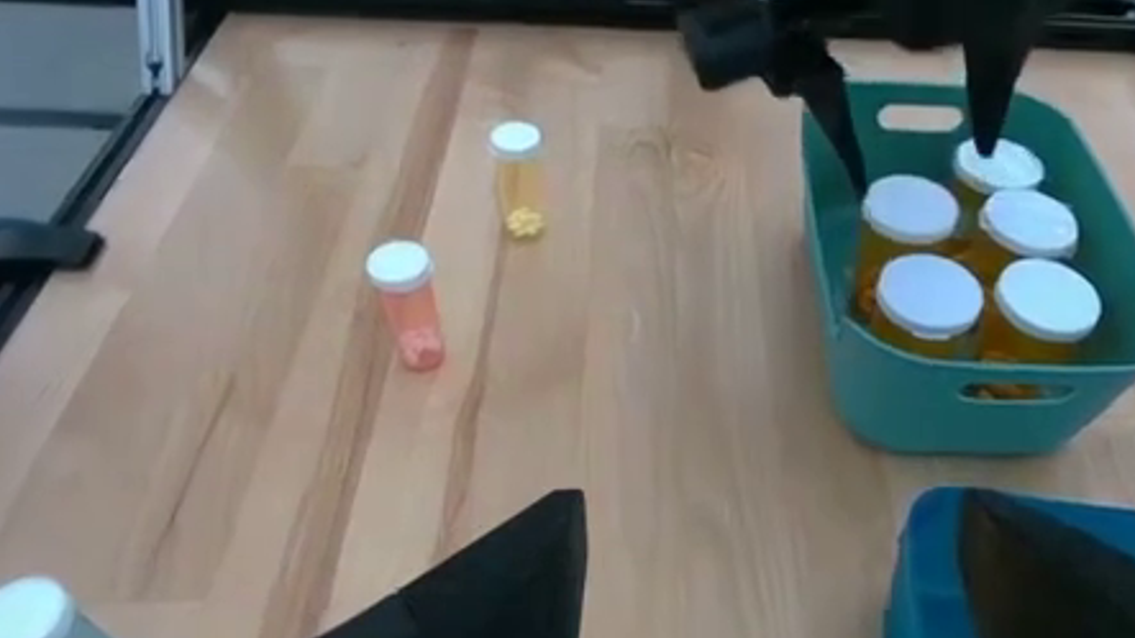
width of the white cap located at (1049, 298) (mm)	44
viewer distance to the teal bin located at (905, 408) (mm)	352
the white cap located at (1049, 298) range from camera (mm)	361
